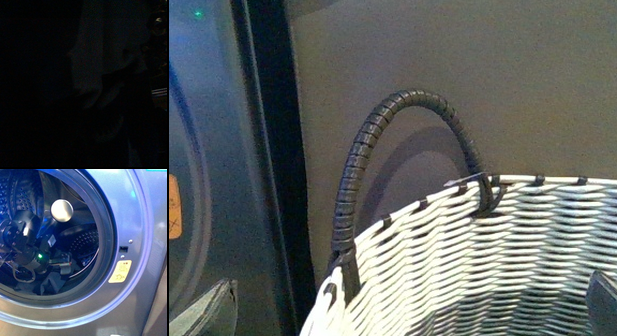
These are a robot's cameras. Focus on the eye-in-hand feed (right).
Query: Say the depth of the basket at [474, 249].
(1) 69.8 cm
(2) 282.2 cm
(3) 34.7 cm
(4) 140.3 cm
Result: (3)
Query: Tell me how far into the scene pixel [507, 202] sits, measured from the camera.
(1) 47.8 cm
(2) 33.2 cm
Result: (2)
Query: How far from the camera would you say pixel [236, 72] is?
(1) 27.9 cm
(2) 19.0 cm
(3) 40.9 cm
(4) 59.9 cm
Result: (1)
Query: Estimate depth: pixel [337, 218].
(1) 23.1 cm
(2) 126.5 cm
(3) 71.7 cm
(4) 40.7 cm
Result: (1)
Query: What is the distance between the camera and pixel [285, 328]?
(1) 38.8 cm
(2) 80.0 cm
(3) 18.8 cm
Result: (1)
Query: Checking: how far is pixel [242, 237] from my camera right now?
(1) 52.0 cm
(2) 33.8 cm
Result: (2)
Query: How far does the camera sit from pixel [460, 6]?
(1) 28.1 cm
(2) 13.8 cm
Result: (1)
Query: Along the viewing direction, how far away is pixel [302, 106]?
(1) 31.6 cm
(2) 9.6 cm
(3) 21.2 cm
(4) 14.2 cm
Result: (1)
